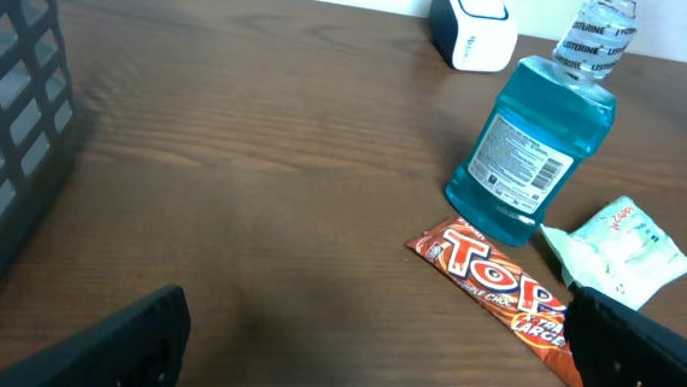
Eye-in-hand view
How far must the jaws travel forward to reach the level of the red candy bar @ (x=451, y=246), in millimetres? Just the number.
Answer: 151
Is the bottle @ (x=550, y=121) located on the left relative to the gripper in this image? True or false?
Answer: False.
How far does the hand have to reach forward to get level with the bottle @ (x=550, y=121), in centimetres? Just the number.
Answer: 16.0
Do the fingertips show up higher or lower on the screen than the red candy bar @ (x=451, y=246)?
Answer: Lower.
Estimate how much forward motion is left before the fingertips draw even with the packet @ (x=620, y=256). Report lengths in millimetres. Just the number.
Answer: 162
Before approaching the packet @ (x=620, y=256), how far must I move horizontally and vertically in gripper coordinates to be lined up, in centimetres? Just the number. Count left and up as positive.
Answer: (-18.3, -11.2)
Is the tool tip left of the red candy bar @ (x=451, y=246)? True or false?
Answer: True.
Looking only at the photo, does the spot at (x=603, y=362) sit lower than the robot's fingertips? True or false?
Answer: True.
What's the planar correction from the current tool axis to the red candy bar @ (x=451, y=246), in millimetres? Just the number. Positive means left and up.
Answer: (-54, -95)
